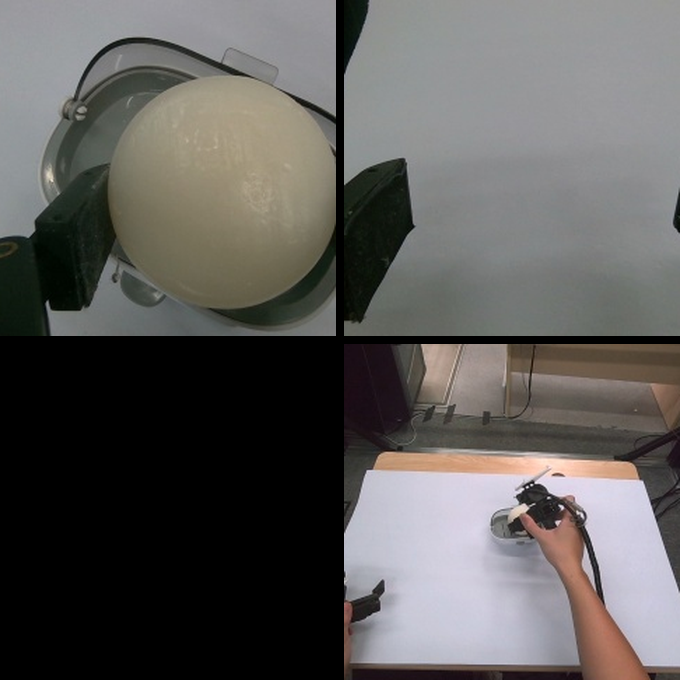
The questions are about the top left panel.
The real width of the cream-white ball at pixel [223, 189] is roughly 6.2 centimetres.
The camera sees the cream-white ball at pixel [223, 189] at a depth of 7.5 centimetres.
